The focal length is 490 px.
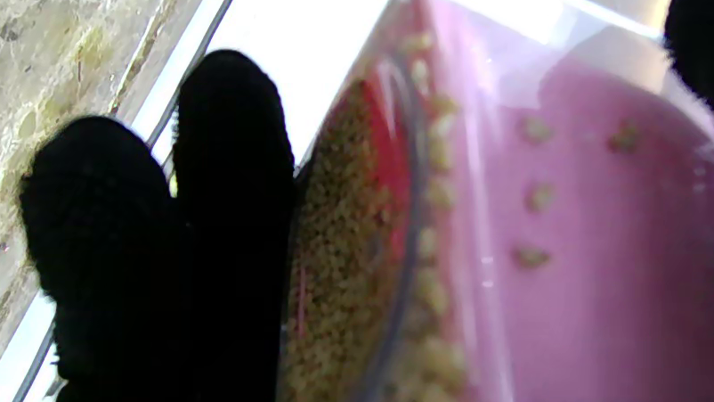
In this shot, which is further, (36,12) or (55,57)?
(55,57)

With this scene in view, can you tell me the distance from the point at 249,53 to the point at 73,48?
0.675 feet

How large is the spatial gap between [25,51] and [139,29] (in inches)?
5.60

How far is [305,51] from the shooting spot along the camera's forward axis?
502 millimetres

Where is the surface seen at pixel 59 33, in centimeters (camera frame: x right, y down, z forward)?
(-17.4, -9.8, 29.7)

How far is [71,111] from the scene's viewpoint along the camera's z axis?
35.5 cm

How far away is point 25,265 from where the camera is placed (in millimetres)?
385

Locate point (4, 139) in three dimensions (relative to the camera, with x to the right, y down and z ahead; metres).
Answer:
(-0.199, -0.035, 0.289)

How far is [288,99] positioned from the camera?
488 mm

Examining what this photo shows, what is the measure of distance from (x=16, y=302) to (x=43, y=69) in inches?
8.04

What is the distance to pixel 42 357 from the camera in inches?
16.65

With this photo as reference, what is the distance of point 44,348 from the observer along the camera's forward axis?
1.392ft

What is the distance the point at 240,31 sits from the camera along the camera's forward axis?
514mm

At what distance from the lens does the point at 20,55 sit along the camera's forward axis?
10.61 inches

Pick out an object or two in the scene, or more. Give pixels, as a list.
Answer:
- container (548, 257)
